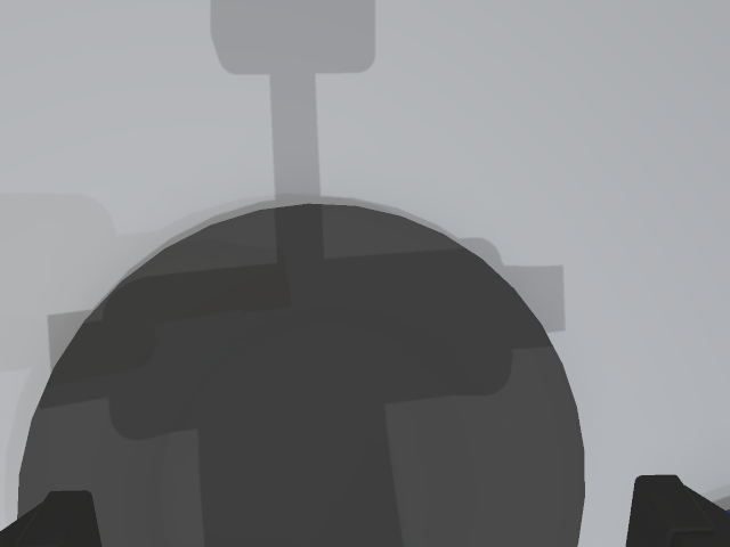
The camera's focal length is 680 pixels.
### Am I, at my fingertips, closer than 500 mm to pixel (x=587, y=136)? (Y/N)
Y

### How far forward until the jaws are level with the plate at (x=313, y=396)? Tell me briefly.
118 mm more.

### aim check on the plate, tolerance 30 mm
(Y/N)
N

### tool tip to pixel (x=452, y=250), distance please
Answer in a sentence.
The gap is 148 mm.

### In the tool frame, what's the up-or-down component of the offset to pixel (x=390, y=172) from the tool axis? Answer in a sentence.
Nudge it 39 mm up.

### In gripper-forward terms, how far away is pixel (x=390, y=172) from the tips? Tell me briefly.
164 mm or so.

